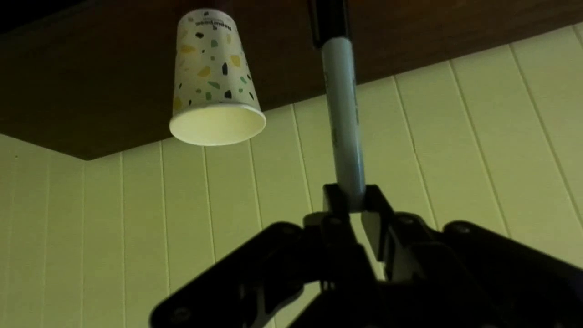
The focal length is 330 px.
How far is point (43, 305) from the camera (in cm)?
59.3
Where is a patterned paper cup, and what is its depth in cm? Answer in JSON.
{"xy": [229, 104], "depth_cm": 29.0}
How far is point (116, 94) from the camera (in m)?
0.435
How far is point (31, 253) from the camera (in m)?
0.625
